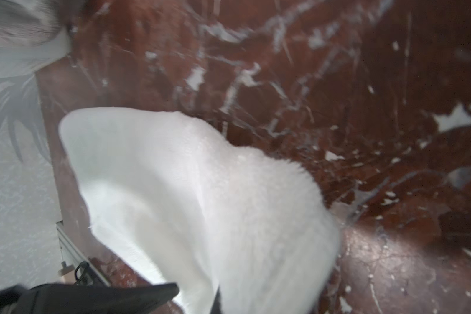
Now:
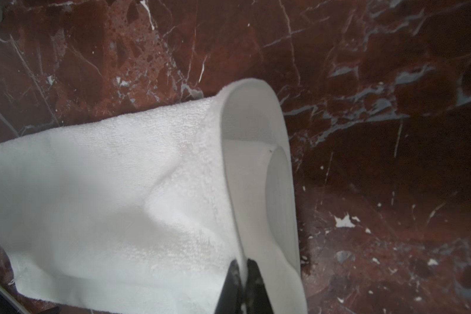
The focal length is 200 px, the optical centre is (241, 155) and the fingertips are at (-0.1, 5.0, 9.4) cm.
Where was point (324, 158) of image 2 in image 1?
[395, 32]
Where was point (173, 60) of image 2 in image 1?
[188, 5]
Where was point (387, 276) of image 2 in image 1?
out of view
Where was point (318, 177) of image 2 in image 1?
[392, 64]
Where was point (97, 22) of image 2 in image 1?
[125, 9]
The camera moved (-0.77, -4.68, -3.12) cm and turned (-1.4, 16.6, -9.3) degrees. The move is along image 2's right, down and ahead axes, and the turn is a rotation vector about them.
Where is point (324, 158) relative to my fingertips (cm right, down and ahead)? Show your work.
In image 1: (395, 32)
Lens distortion: small
Without the rotation = (395, 32) rotated by (1.4, -16.6, 9.3) degrees = (334, 64)
Parallax in y = 64 - 158 = -94 px
Pixels from centre = 64 - 155 = -91 px
Depth = (focal length * move down - pixels from centre * move ahead) / parallax = (200 * (-4.68) - (-91) * (-3.12)) / (-94) = (-936 - 283.92) / (-94) = -1219.92 / (-94) = 13.0 cm
Right of the camera = (x - centre x) * depth / focal length = (324 - 241) * 13.0 / 200 = 5.4 cm
Down from the camera = (y - centre y) * depth / focal length = (158 - 155) * 13.0 / 200 = 0.2 cm
Offset = (right, down, depth) - fingertips = (5.4, 0.2, 13.0) - (-0.1, 5.0, 9.4) = (5.5, -4.8, 3.6) cm
Is that point where the fingertips would close? no
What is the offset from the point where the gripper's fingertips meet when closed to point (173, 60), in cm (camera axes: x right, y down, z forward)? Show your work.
In image 1: (188, 5)
Lens distortion: small
Without the rotation = (188, 5) rotated by (1.4, -16.6, 9.3) degrees = (148, -33)
Parallax in y = -33 - 60 = -93 px
Pixels from centre = -33 - 155 = -188 px
Depth = (focal length * move down - pixels from centre * move ahead) / parallax = (200 * (-4.68) - (-188) * (-3.12)) / (-93) = (-936 - 586.56) / (-93) = -1522.56 / (-93) = 16.4 cm
Right of the camera: about -5.5 cm
Down from the camera: about -7.3 cm
Offset = (right, down, depth) - fingertips = (-5.5, -7.3, 16.4) - (-0.1, 5.0, 9.4) = (-5.4, -12.3, 7.0) cm
Is that point where the fingertips would close? no
